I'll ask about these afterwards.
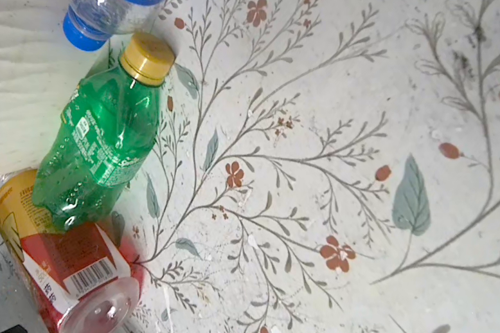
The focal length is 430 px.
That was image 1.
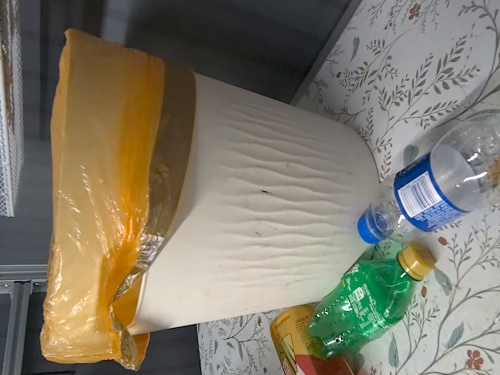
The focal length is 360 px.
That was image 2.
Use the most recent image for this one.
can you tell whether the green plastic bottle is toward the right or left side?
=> Right
